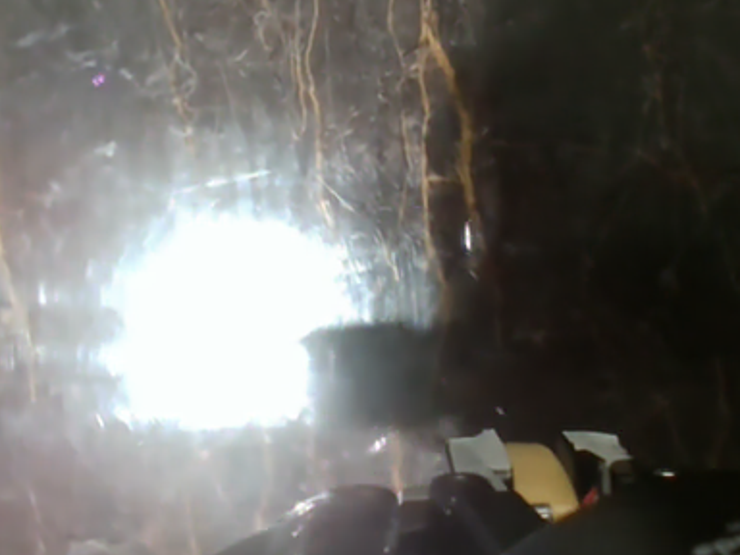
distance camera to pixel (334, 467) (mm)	280
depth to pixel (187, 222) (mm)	272
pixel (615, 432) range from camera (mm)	282
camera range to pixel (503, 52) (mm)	271
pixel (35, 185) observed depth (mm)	270
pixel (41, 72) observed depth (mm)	268
